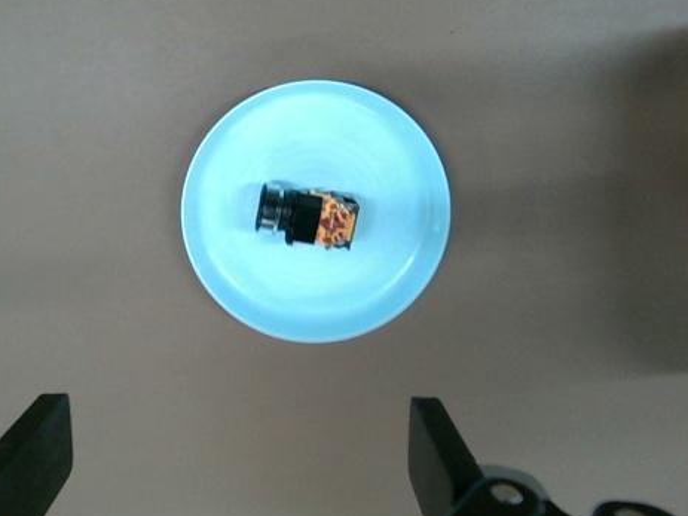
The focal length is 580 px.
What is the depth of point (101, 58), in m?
0.39
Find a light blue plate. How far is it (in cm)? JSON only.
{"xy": [326, 136], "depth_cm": 39.8}
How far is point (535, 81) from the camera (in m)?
0.39
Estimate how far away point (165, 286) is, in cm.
43.2
